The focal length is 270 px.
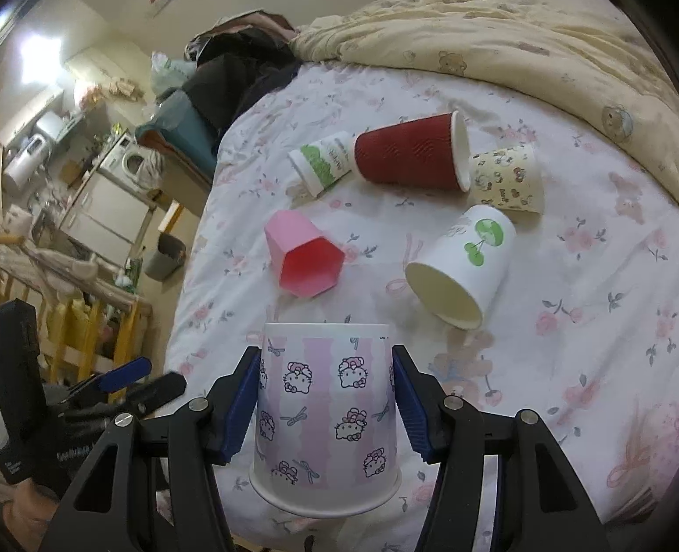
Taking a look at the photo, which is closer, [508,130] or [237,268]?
[508,130]

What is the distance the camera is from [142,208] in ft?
7.00

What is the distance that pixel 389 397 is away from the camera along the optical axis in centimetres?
9.0

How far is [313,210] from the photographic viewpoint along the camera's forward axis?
0.34 meters

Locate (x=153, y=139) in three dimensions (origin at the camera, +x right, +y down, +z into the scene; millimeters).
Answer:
(-400, -303, 431)

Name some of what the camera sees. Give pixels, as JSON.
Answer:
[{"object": "floral bedsheet", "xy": [556, 342]}]

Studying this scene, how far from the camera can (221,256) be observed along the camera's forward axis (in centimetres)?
36.7

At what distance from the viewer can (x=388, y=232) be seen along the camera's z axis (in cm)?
27.9

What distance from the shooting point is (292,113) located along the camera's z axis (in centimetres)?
49.6

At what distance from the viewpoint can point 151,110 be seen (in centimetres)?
67.7

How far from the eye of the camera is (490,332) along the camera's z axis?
0.19 meters

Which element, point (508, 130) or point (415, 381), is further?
point (508, 130)

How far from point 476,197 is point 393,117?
233 millimetres

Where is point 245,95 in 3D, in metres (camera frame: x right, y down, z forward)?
(-0.314, -0.628, 0.742)

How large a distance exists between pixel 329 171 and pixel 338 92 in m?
0.30

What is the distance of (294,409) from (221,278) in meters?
0.32

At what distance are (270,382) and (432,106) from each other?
43.0cm
